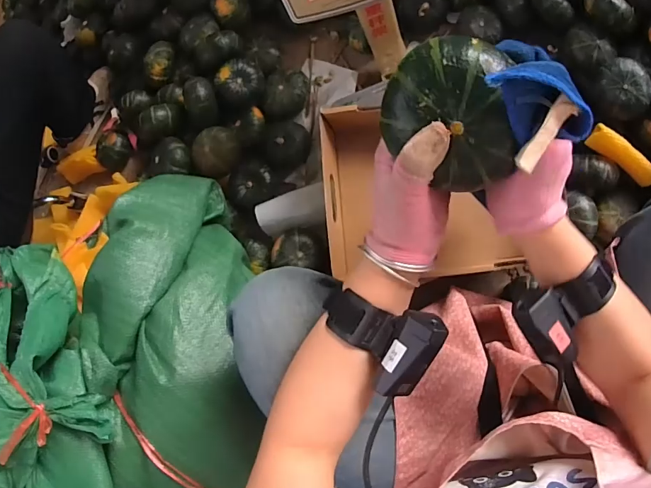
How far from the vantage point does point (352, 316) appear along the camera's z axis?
32.4cm

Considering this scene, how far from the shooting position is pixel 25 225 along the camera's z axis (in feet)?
2.556

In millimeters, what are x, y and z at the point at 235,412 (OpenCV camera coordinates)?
(-122, 226, 543)

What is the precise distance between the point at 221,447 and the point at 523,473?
0.400m

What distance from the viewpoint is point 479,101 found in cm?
24.2

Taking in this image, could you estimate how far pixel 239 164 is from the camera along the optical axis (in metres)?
0.792

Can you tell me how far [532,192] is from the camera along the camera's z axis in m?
0.269

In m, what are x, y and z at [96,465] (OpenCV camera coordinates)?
(-0.310, 0.298, 0.468)

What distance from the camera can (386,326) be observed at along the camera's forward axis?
324 millimetres

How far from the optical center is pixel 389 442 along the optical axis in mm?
398

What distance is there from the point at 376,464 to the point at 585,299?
25.7 centimetres

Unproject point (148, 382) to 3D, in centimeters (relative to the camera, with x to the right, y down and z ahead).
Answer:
(-23.3, 18.2, 51.5)

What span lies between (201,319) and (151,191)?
22.0 centimetres

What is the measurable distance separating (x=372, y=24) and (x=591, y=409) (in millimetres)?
635

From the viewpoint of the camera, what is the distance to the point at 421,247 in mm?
307

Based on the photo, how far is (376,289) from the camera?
0.321 metres

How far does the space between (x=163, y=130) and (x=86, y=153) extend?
279 mm
